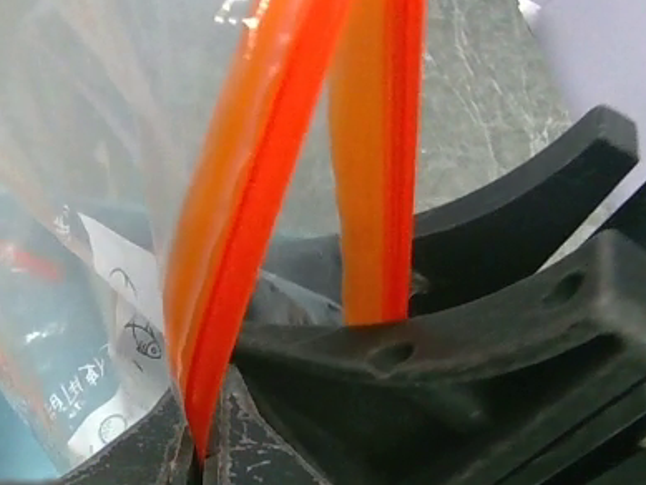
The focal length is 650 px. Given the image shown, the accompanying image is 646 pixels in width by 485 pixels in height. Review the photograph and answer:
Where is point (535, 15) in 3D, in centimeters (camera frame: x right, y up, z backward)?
(28.9, 31.0, -96.3)

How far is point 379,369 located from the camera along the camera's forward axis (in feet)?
0.407

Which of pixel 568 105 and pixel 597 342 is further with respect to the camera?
pixel 568 105

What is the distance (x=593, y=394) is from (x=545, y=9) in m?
0.959

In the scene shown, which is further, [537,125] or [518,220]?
[537,125]

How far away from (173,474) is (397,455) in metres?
0.059

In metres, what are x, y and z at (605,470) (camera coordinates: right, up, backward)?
(0.047, -0.038, -0.111)

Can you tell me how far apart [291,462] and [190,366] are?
2.6 cm

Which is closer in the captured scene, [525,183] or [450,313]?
[450,313]

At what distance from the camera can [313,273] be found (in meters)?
0.169

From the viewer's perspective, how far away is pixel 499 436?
115 mm

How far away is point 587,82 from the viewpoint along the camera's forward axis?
35.60 inches

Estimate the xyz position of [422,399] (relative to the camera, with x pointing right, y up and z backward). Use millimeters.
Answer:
(18, -29, -123)

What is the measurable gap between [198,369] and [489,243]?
0.276 feet

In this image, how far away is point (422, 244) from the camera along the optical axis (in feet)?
0.550

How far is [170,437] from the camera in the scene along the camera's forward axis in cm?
10.3

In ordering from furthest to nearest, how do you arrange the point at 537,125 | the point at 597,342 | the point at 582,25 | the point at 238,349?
the point at 582,25 > the point at 537,125 > the point at 238,349 > the point at 597,342

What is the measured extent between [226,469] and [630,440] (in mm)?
64

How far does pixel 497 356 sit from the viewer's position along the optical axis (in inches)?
4.20

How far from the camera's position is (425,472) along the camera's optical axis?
0.424 ft

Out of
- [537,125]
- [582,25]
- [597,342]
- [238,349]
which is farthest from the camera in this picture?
[582,25]

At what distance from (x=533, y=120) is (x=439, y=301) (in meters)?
0.700

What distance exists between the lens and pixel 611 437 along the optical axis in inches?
4.30
